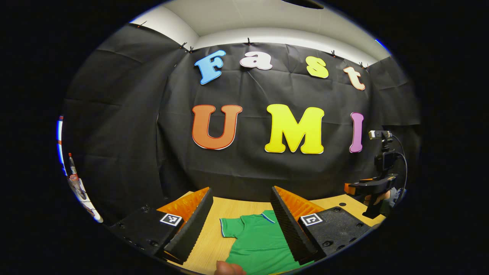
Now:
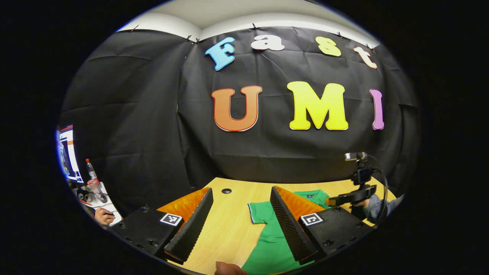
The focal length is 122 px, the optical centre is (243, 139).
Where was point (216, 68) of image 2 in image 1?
[201, 82]
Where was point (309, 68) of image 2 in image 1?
[292, 91]
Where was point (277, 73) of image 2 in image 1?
[259, 94]
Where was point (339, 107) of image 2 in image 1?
[316, 132]
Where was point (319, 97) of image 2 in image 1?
[297, 121]
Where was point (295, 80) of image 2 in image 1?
[275, 102]
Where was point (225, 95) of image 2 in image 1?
[205, 112]
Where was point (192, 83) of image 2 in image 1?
[176, 94]
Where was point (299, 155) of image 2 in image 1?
[271, 176]
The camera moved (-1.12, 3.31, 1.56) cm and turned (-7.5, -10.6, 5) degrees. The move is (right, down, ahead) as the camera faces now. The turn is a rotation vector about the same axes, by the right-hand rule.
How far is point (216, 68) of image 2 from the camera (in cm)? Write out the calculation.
Same point in image 1: (201, 82)
Lens distortion: too large to triangulate
Estimated depth ≈ 75.2 cm
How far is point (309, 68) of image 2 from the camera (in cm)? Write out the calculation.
Same point in image 1: (292, 91)
Lens distortion: too large to triangulate
Estimated depth ≈ 56.3 cm
